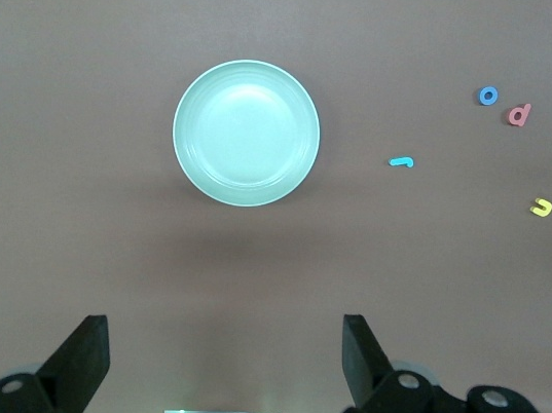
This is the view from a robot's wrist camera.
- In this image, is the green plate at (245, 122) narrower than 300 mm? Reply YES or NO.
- YES
